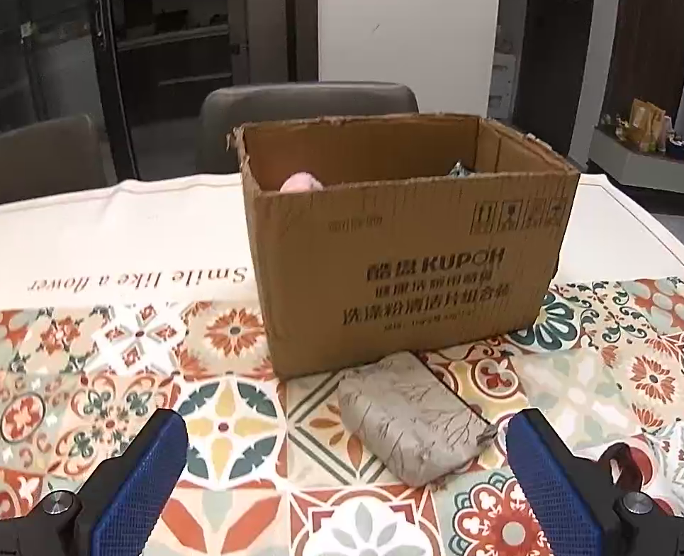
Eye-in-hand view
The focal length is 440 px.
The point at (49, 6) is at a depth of 108.7 centimetres.
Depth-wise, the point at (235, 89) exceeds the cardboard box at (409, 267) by 38.6 centimetres.
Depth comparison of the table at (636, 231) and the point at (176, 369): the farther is the table at (636, 231).
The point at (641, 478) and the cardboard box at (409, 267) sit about 22.8 centimetres from each other.
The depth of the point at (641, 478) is 22.9 centimetres.
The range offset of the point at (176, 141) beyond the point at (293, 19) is 169.4 centimetres.
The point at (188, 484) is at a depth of 24.9 centimetres.
